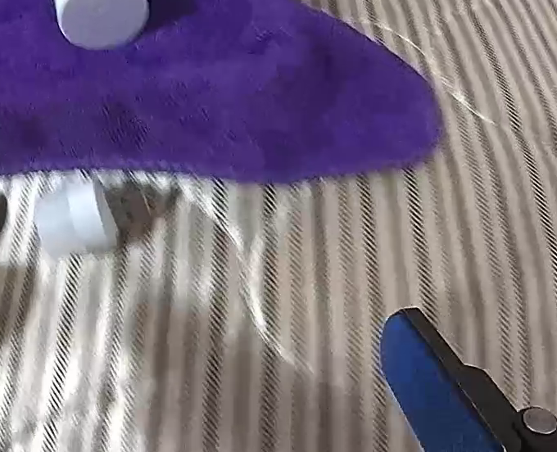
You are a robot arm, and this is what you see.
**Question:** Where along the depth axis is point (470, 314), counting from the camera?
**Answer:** 0.145m.

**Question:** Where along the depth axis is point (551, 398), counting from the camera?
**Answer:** 0.133m.

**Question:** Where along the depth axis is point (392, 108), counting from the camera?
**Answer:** 0.159m.

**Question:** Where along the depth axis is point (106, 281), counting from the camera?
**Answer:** 0.152m.

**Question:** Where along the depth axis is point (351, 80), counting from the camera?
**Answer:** 0.151m.

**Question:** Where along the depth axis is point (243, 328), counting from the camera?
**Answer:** 0.146m.

